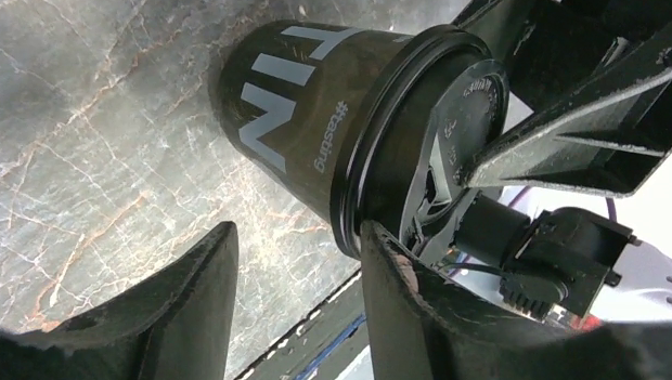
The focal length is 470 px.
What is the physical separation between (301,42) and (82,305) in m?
0.146

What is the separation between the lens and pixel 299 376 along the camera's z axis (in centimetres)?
38.7

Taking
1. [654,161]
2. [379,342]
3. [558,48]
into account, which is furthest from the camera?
[558,48]

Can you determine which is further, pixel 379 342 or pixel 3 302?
pixel 3 302

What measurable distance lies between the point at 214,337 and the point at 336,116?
0.251 feet

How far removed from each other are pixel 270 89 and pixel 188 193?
0.242 ft

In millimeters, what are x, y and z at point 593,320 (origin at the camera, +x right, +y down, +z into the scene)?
(216, 110, 414)

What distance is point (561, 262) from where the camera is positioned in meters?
0.416

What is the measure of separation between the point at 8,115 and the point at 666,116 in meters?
0.241

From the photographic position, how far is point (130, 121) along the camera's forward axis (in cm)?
17.8

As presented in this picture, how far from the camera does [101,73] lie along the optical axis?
0.161 m

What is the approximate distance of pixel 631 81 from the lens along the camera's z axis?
0.558 ft

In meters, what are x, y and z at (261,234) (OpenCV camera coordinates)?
(-0.044, 0.026, 0.274)

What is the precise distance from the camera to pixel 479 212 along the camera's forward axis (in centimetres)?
47.7

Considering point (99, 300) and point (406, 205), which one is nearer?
point (406, 205)

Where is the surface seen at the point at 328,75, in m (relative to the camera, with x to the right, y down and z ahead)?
(-0.003, -0.039, 0.158)

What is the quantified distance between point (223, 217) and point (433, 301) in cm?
17.4

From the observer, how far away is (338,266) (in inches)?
14.28

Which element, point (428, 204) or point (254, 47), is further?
point (254, 47)

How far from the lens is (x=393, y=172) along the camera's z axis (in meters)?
0.141

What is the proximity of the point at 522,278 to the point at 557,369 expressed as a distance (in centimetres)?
42.2

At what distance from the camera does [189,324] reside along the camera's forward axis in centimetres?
8.4

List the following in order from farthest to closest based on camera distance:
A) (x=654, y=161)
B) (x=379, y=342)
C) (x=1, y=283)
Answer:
(x=654, y=161), (x=1, y=283), (x=379, y=342)
